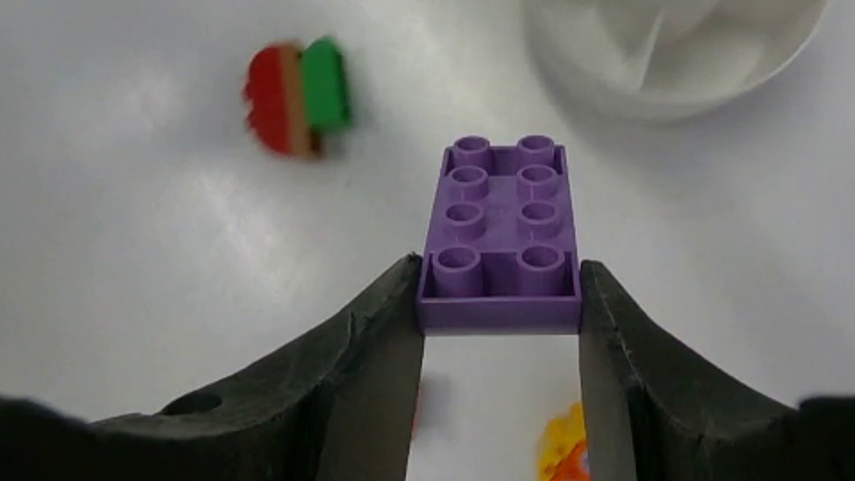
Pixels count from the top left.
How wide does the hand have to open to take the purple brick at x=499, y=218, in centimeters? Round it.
about 3 cm
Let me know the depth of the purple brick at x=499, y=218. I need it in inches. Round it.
about 6 in
